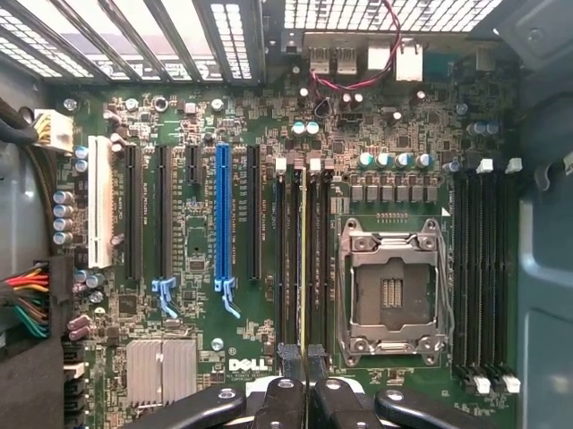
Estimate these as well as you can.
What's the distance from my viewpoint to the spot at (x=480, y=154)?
About 247 millimetres.

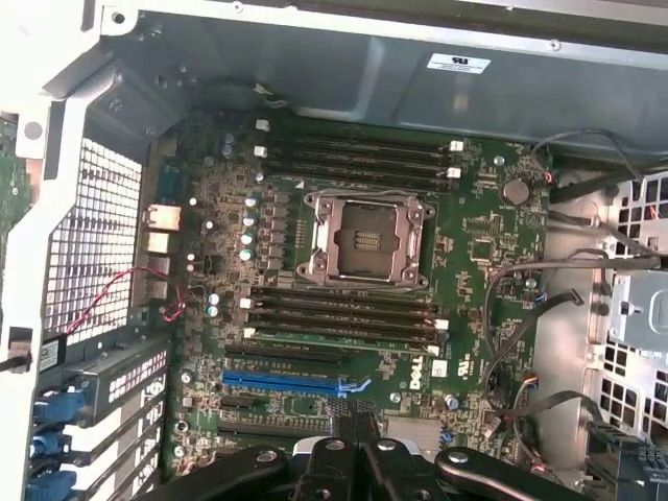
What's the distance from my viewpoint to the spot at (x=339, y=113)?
About 316 millimetres.

